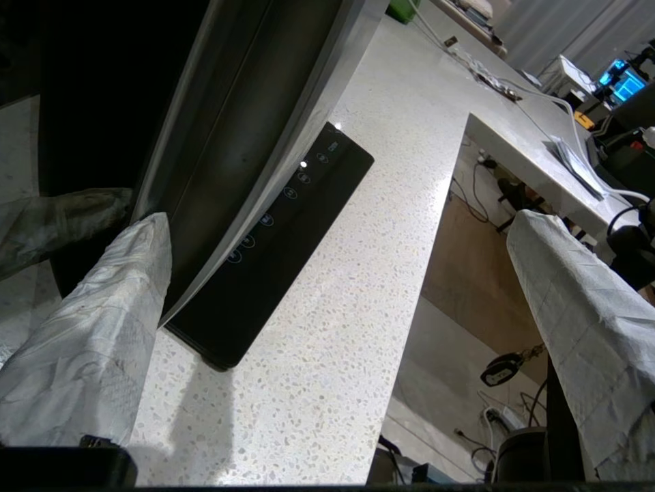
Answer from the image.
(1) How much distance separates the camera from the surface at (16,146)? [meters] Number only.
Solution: 0.251
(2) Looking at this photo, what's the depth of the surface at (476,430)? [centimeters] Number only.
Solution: 145.4
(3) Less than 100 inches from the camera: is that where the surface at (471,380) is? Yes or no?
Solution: yes
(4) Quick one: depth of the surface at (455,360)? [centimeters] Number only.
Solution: 161.9
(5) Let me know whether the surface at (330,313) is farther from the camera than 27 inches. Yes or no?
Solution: no
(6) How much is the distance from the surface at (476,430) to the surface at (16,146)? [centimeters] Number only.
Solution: 152.1
